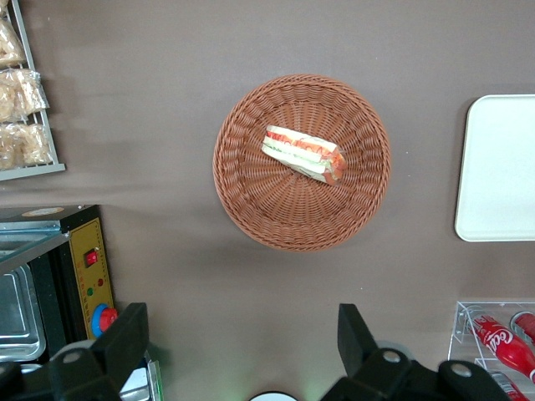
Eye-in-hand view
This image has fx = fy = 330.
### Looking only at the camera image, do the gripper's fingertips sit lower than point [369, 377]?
no

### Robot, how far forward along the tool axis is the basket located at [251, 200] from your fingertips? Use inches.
16.8

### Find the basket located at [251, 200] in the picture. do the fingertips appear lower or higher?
lower

